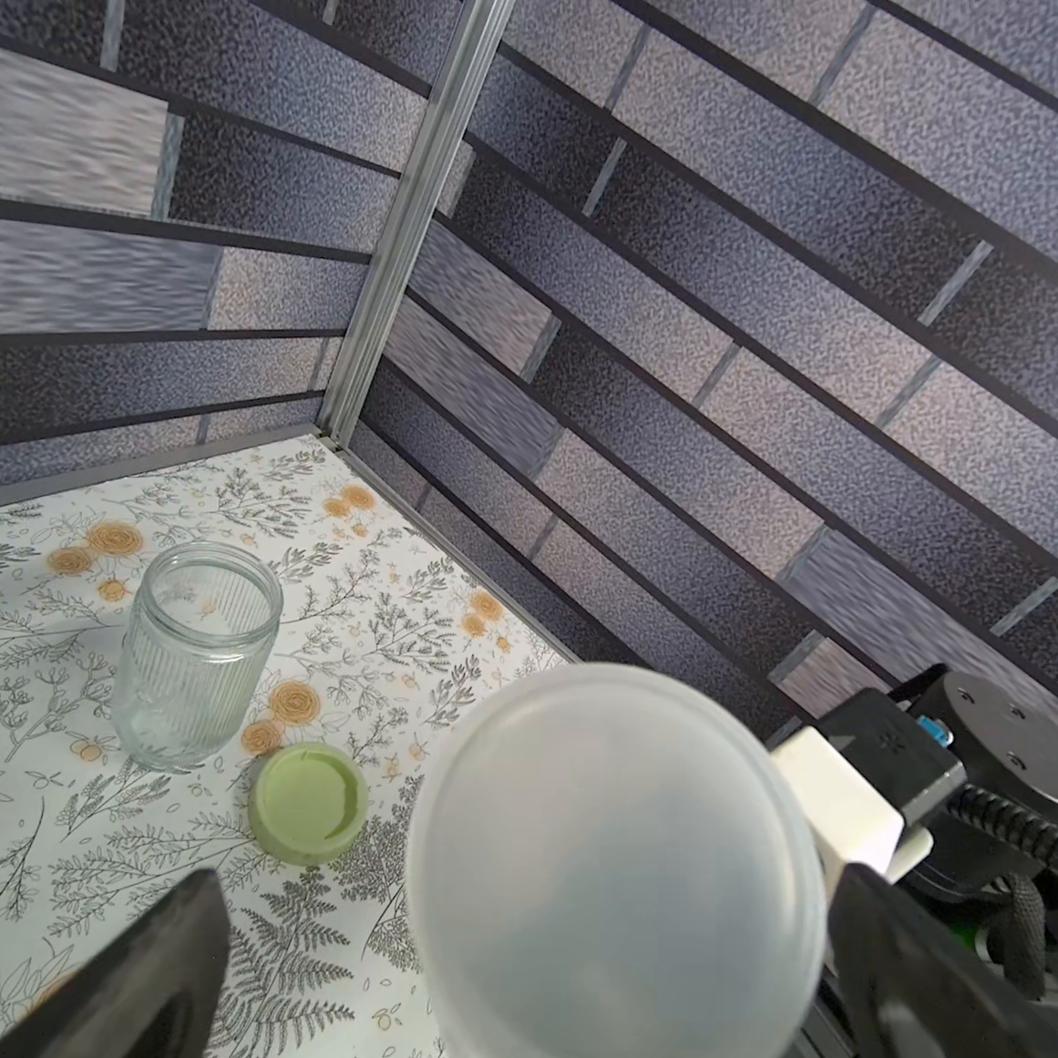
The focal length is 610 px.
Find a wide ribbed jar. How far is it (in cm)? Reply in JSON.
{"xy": [205, 617], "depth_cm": 34.9}
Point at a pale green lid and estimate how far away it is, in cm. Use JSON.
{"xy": [308, 795], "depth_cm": 43.5}
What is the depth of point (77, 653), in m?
0.433
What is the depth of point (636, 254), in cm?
63.4
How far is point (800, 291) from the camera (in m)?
0.578
